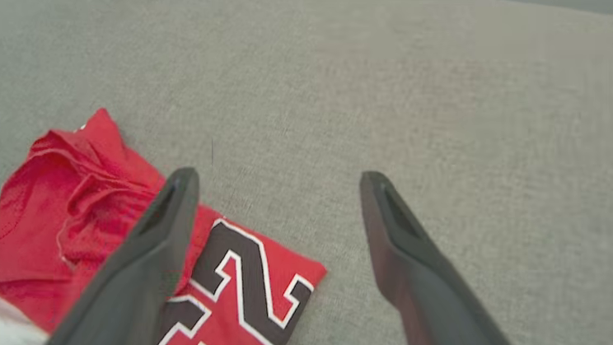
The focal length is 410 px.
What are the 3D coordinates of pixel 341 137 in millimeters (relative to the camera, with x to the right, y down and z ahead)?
(25, -26, 301)

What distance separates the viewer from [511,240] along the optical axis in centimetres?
25.9

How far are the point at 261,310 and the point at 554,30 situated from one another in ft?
1.085

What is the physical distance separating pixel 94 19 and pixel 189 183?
1.309ft

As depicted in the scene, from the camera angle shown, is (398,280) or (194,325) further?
(194,325)

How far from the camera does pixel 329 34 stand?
1.189ft

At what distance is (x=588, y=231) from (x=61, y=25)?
19.51 inches

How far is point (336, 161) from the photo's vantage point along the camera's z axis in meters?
0.291

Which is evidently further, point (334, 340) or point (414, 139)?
point (414, 139)

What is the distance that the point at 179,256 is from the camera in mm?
87

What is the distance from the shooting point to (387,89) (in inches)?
12.70

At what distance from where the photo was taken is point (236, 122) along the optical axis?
0.315 m

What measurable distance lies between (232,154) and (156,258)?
226mm

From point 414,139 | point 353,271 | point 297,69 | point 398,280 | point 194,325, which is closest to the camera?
point 398,280

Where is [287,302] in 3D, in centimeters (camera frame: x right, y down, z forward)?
(-1.1, 7.2, 23.0)

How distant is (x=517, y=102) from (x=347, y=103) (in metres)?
0.123

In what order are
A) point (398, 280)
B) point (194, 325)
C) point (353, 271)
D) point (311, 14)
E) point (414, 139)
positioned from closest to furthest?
point (398, 280)
point (194, 325)
point (353, 271)
point (414, 139)
point (311, 14)

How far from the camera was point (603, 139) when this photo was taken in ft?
0.954

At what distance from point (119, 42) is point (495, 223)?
0.360 metres

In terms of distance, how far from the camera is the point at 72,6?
16.47 inches

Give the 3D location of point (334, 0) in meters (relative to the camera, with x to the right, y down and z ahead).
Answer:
(0.027, -0.171, 0.394)

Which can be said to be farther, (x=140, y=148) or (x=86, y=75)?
(x=86, y=75)

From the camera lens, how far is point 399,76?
1.083 ft
